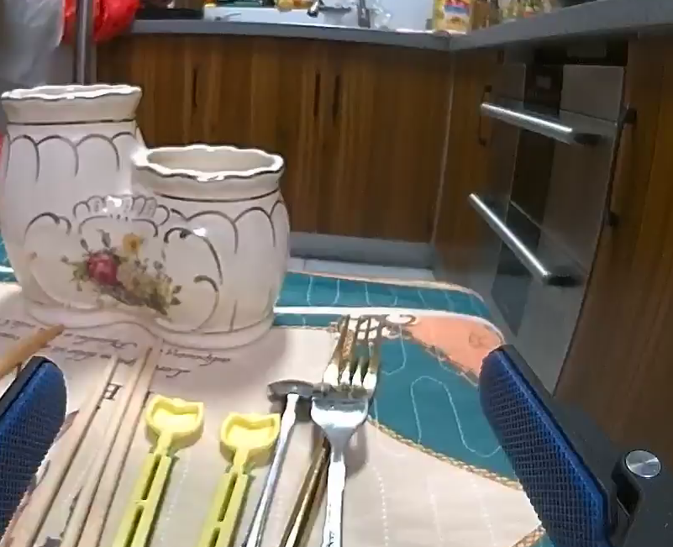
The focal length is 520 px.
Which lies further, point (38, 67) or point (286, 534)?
point (38, 67)

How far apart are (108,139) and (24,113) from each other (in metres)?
0.05

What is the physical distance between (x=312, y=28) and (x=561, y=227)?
109.4 centimetres

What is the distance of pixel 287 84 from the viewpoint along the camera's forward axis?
1577 mm

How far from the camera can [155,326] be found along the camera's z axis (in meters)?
0.27

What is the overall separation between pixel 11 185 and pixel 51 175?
2.8 cm

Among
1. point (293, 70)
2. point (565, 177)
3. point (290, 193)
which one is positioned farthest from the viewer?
point (290, 193)

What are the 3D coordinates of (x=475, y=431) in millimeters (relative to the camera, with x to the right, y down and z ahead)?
(65, 74, 227)

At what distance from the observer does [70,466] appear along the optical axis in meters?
0.17

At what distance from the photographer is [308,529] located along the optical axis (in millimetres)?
167

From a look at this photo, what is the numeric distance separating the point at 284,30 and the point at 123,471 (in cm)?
156.5

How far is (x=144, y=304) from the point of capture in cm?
26.6

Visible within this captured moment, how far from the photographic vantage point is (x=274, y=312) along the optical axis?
301mm

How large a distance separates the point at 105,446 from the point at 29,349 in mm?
92

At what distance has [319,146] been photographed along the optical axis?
1655 millimetres

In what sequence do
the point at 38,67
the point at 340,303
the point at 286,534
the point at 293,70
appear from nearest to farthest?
the point at 286,534 → the point at 340,303 → the point at 38,67 → the point at 293,70

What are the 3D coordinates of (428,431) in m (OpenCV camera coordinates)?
(0.043, 0.072, 0.227)

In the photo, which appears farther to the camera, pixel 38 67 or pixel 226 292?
pixel 38 67

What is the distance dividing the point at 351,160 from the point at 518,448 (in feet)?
5.34

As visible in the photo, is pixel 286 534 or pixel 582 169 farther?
pixel 582 169

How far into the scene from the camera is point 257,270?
262 mm

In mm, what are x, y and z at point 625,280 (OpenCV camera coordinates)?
(357, 17, 567)

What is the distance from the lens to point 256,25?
4.880 ft
